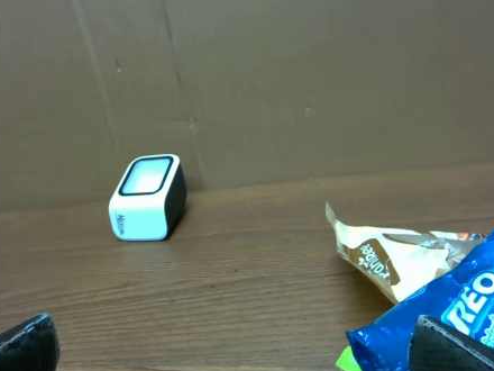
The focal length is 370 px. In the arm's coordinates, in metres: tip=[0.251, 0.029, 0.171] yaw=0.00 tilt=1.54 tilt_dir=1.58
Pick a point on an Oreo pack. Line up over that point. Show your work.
Oreo pack: at (483, 304)
Going straight down, the gripper lands: below the picture
Offset right in the picture ≈ 0.136 m
Offset up in the picture ≈ 0.099 m
Picture right, in the arm's axes = (cos(yaw), sin(yaw)) = (cos(0.00), sin(0.00)) = (1.000, 0.000)
Picture up, in the arm's axes = (-sin(yaw), cos(yaw)) = (0.000, 1.000)
Move = offset right × picture right + offset up × picture up = 0.136 × (1.000, 0.000) + 0.099 × (0.000, 1.000) = (0.136, 0.099) m
New position = tip + move = (0.251, 0.029) + (0.136, 0.099) = (0.387, 0.128) m
Distance to move = √(0.136² + 0.099²) = 0.168 m
Lined up to begin with (within 0.02 m)? 0.168 ≥ 0.02, so no
